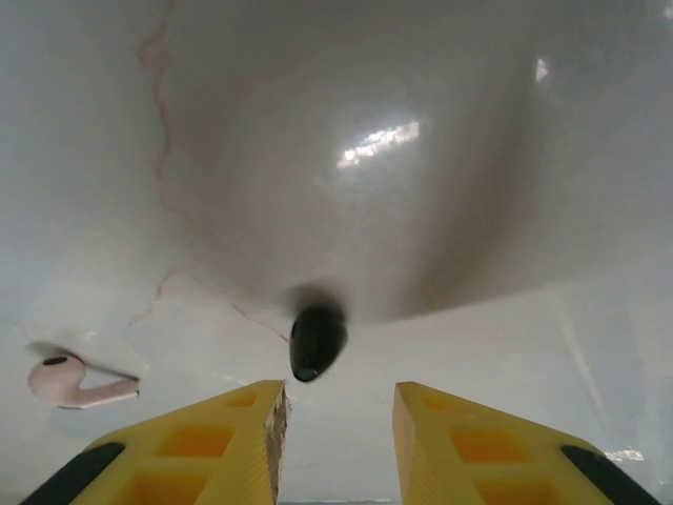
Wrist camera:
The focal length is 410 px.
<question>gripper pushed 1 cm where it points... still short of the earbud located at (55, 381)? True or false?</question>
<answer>True.</answer>
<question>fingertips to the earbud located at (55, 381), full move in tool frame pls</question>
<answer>9.0 cm to the left, 2.3 cm down, 2.8 cm forward.</answer>
